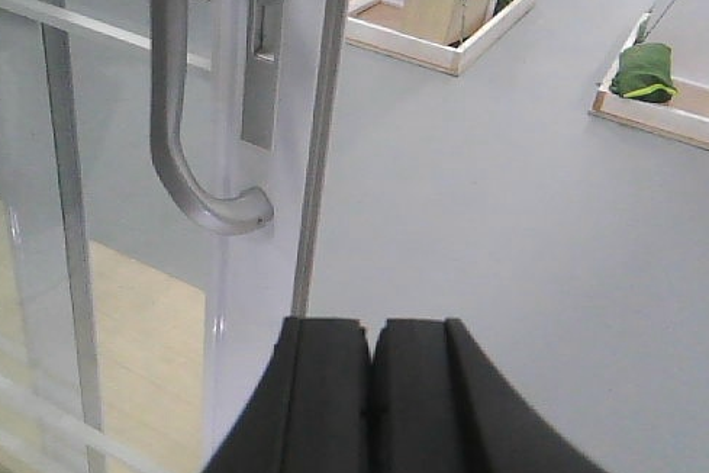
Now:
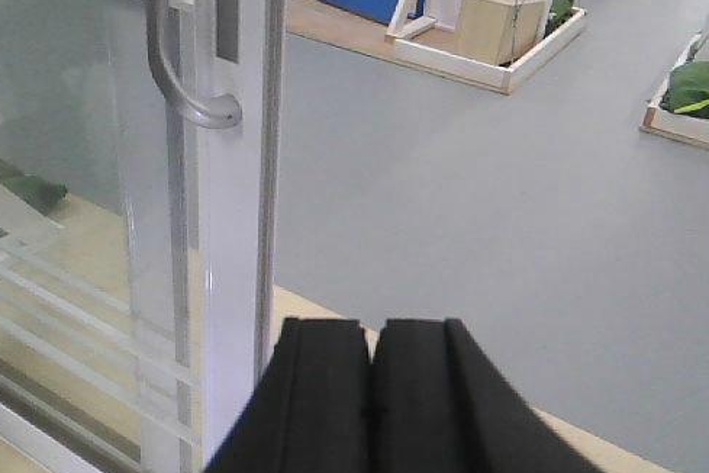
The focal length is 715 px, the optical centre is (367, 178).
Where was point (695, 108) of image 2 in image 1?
[645, 92]
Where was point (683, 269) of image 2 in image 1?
[635, 263]
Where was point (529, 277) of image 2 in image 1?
[480, 276]
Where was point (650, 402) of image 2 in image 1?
[603, 411]
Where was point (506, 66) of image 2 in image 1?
[456, 46]
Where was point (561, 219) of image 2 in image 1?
[512, 212]
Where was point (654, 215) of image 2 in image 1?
[605, 206]
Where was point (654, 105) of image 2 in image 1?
[604, 88]
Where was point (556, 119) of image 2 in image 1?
[506, 102]
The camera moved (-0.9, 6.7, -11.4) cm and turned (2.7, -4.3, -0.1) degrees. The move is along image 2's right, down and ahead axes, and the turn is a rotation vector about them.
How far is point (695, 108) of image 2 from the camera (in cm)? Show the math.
Same point in image 1: (645, 92)
Lens distortion: small
Corrected for the turn = (645, 92) rotated by (-2.7, 4.3, 0.1) degrees = (707, 124)
Parallax in y = 124 - 108 = 16 px
Pixels from centre = 124 - 178 = -54 px
Depth = (focal length × move down - pixels from centre × move ahead) / parallax = (715 × 6.7 - (-54) × (-11.4)) / 16 = (4790.5 - 615.6) / 16 = 4174.9 / 16 = 260.9 cm
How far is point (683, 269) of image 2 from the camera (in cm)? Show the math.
Same point in image 1: (635, 263)
Lens distortion: small
Corrected for the turn = (635, 263) rotated by (-2.7, 4.3, 0.1) degrees = (700, 301)
Parallax in y = 301 - 269 = 32 px
Pixels from centre = 301 - 178 = 123 px
Depth = (focal length × move down - pixels from centre × move ahead) / parallax = (715 × 6.7 - 123 × (-11.4)) / 32 = (4790.5 - (-1402.2)) / 32 = 6192.7 / 32 = 193.5 cm
